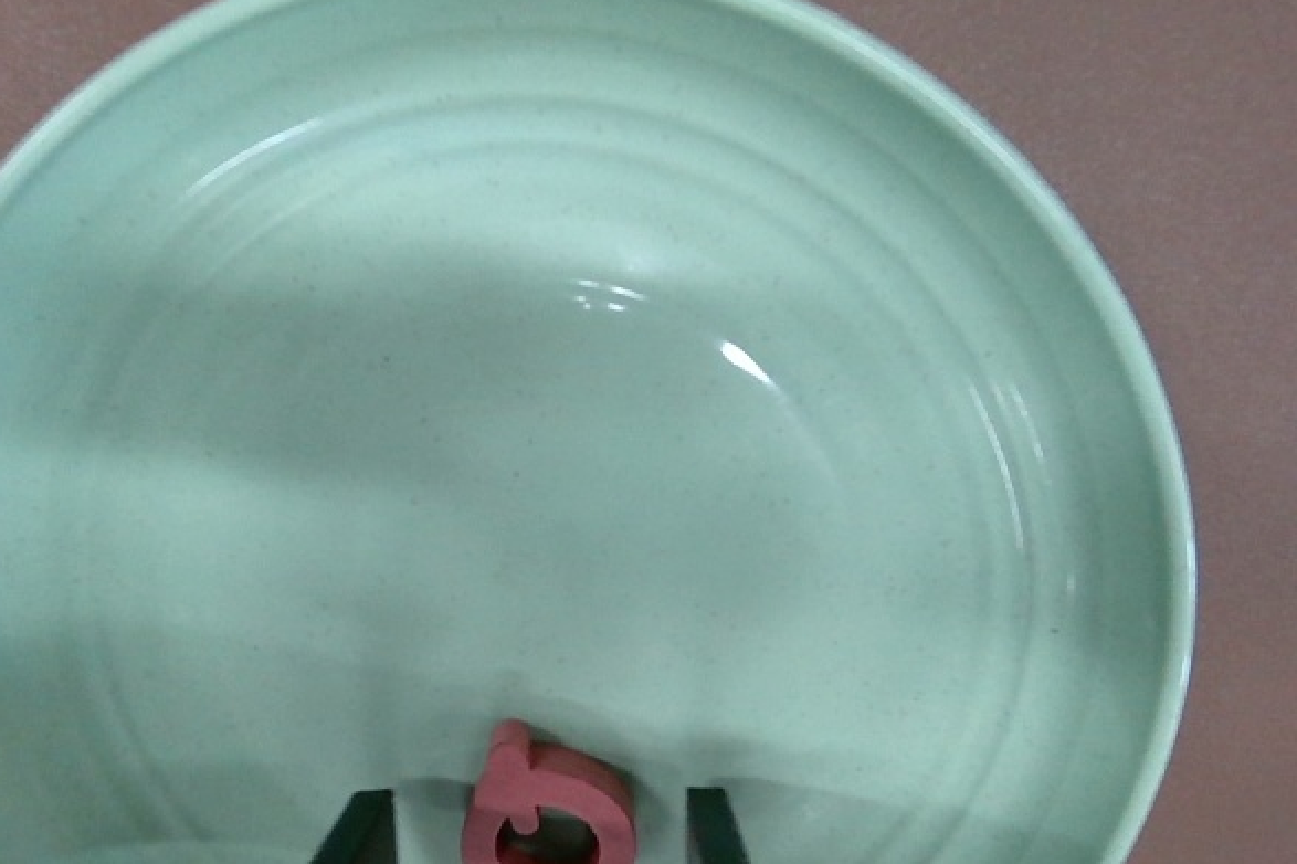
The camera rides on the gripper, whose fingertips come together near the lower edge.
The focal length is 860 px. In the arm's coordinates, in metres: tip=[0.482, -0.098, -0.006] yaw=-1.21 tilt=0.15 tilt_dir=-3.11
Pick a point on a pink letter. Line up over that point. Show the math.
Pink letter: pixel (546, 820)
Spot straight below the gripper: (538, 829)
Error right in the picture ≈ 0.002 m
Error up in the picture ≈ 0.007 m
Picture right, in the arm's axes = (cos(yaw), sin(yaw)) = (cos(-1.21), sin(-1.21)) = (0.353, -0.936)
Picture up, in the arm's axes = (-sin(yaw), cos(yaw)) = (0.936, 0.353)
Move = error right · picture right + error up · picture up = 0.002 · (0.353, -0.936) + 0.007 · (0.936, 0.353) = (0.007, 0.001) m
Target = tip + move = (0.482, -0.098) + (0.007, 0.001) = (0.489, -0.097) m
Distance to move = √(0.007² + 0.001²) = 0.007 m
Lined up to begin with (within 0.02 m)? 0.007 < 0.02, so yes
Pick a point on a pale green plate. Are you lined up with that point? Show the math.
Pale green plate: pixel (546, 319)
Spot straight below the gripper: (538, 829)
Error right in the picture ≈ 0.004 m
Error up in the picture ≈ 0.096 m
Picture right, in the arm's axes = (cos(yaw), sin(yaw)) = (cos(-1.21), sin(-1.21)) = (0.353, -0.936)
Picture up, in the arm's axes = (-sin(yaw), cos(yaw)) = (0.936, 0.353)
Move = error right · picture right + error up · picture up = 0.004 · (0.353, -0.936) + 0.096 · (0.936, 0.353) = (0.091, 0.030) m
Target = tip + move = (0.482, -0.098) + (0.091, 0.030) = (0.573, -0.068) m
Distance to move = √(0.091² + 0.030²) = 0.096 m
Lined up (within 0.02 m)? 0.096 ≥ 0.02, so no
